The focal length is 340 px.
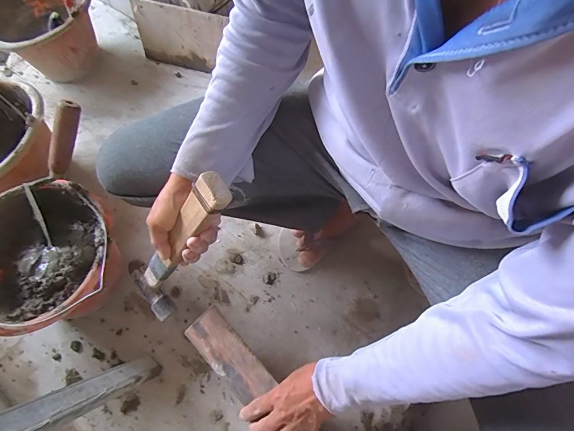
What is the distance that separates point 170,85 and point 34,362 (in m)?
0.66

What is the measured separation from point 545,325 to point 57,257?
0.63m

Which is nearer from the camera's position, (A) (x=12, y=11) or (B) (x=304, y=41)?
(B) (x=304, y=41)

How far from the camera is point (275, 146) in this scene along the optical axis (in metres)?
0.44

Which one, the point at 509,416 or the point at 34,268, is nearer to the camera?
the point at 509,416

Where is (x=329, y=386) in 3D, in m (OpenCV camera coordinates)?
(0.053, 0.216, 0.432)

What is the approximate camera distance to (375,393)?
1.262 feet

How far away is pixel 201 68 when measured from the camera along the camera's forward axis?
872 millimetres

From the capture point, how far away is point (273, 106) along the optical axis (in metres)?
0.41

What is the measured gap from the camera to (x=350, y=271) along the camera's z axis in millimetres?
651

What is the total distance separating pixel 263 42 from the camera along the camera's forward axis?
363 mm

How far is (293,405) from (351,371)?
103 millimetres

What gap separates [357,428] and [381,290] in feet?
0.74

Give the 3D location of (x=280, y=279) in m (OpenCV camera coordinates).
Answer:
(-0.014, 0.122, 0.643)

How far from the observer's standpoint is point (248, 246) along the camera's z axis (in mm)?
670

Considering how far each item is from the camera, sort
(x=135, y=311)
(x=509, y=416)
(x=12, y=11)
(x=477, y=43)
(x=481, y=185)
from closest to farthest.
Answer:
(x=477, y=43)
(x=481, y=185)
(x=509, y=416)
(x=135, y=311)
(x=12, y=11)

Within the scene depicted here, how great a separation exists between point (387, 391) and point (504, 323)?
162mm

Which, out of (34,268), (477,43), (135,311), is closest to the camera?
(477,43)

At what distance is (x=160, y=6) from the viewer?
0.76m

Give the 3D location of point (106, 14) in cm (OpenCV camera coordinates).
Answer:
(-51.6, -57.2, 92.5)

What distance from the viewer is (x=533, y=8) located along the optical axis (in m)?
0.14

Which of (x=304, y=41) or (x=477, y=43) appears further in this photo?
(x=304, y=41)

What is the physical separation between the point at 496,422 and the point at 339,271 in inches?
12.65
